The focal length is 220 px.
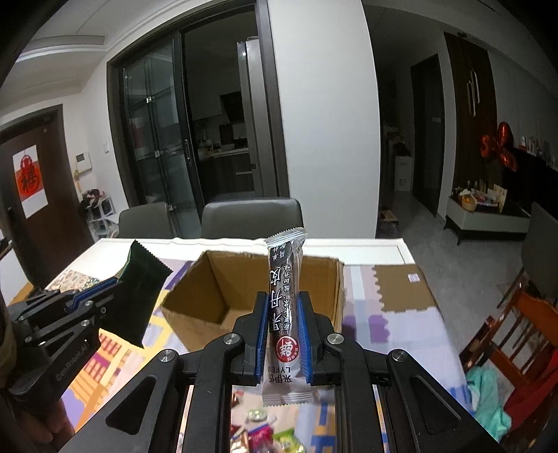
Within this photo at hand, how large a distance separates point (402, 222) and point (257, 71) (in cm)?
209.1

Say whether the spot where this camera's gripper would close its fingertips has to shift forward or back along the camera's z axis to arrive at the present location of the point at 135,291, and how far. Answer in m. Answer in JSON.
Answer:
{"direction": "forward", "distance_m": 0.027}

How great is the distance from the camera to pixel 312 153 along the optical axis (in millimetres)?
1222

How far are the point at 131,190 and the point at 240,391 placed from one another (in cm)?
207.8

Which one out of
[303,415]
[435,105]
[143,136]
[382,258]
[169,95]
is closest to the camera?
[303,415]

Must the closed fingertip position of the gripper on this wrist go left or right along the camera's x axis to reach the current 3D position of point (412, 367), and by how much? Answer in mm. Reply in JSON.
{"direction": "right", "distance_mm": 42}

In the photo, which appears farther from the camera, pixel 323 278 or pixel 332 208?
pixel 332 208

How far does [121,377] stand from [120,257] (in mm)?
577

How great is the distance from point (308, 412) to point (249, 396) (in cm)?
9.2

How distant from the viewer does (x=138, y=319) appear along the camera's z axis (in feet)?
0.512

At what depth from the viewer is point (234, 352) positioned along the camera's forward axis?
0.068 m

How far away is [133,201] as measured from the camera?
1699mm

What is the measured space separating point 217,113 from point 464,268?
3.944m

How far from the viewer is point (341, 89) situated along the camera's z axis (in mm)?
983

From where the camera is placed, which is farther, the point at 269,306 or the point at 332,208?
the point at 332,208

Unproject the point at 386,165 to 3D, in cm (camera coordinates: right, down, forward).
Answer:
(168.7, -119.9, 303.9)

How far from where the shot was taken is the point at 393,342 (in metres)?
0.314

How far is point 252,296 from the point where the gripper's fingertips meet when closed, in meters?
0.272

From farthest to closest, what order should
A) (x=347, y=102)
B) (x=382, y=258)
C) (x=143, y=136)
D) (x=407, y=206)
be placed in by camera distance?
(x=407, y=206), (x=143, y=136), (x=347, y=102), (x=382, y=258)

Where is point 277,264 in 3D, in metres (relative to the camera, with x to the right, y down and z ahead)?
(-0.003, 0.014, 0.125)

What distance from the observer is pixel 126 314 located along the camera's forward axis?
143 millimetres

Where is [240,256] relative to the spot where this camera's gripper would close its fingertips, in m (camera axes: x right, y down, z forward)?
(-0.070, -0.009, 0.214)

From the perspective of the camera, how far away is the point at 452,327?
0.951 m

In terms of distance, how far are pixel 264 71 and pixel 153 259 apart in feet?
4.315

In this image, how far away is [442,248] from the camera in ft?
5.442

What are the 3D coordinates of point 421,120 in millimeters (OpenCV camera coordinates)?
(1999, -1730, 2266)
